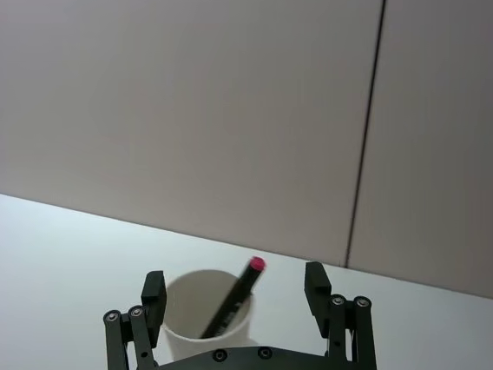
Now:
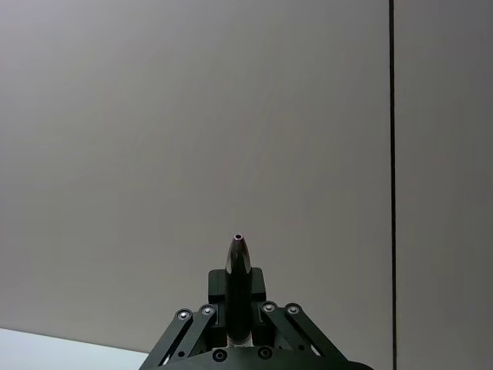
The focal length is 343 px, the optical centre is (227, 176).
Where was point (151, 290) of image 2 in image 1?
[84, 145]
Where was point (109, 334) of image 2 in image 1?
[44, 188]
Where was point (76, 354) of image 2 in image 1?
[10, 204]
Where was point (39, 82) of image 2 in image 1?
out of view
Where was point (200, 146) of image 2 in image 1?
out of view
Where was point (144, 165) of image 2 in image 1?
[75, 2]
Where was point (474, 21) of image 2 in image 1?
out of view
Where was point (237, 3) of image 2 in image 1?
out of view
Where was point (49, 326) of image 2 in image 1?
out of view
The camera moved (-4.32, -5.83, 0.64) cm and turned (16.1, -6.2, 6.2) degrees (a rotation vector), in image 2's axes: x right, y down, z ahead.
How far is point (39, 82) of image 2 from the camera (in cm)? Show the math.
In image 1: out of view, so can't triangulate
Depth by eye ~ 53.9 cm
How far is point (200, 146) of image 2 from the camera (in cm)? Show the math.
In image 1: out of view, so can't triangulate
Depth by eye ~ 47.0 cm
